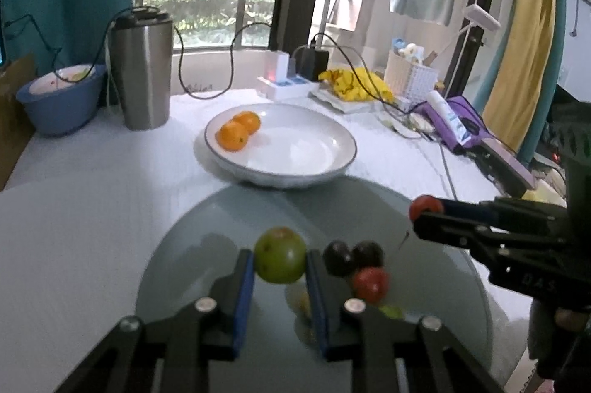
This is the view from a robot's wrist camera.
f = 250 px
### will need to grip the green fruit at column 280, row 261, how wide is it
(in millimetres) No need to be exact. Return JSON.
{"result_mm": 24}

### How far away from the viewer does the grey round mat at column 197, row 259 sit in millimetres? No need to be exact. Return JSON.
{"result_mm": 186}

